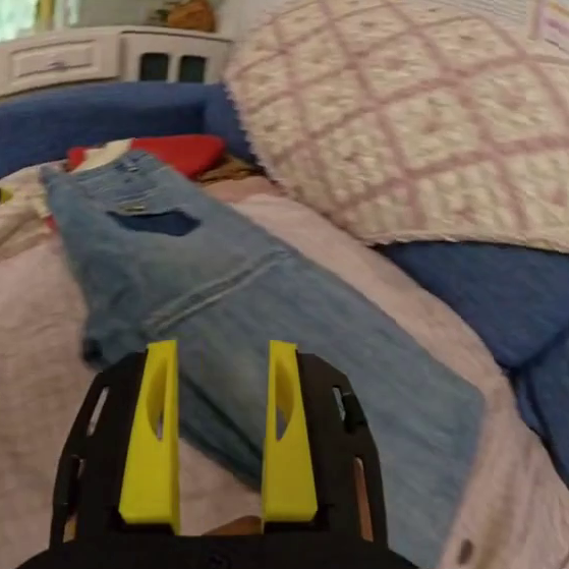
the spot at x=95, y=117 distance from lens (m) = 0.729
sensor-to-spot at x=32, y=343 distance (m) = 0.253
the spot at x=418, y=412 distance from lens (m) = 0.331
